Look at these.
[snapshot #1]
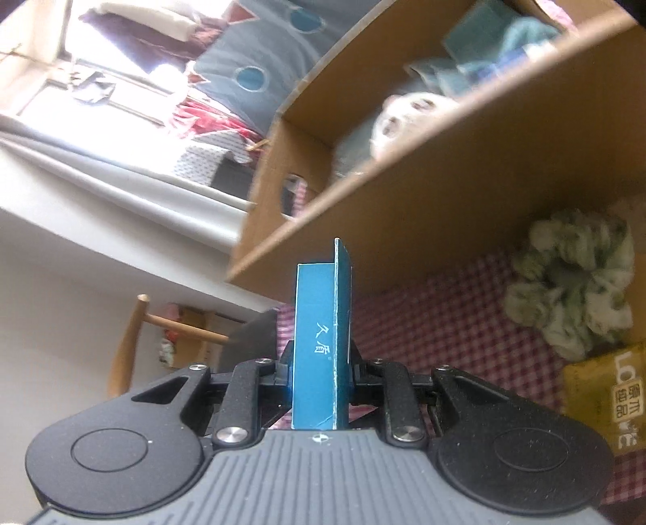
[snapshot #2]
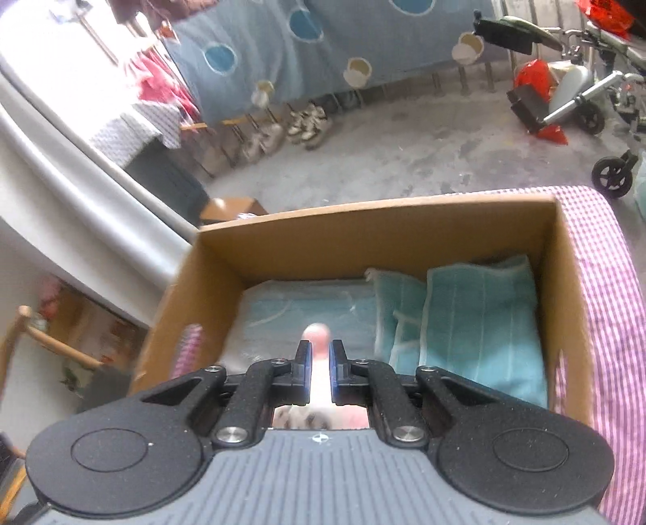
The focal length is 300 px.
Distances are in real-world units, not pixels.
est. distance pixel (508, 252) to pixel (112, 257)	118.3 centimeters
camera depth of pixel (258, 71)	128.8 centimeters
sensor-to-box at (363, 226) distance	25.8 centimeters
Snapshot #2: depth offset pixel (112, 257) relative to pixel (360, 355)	65.6 centimeters
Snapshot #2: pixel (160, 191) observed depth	118.6 centimeters
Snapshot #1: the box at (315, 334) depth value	10.0 centimeters
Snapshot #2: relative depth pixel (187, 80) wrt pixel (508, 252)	113.0 centimeters
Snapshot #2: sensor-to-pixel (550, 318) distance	18.8 centimeters
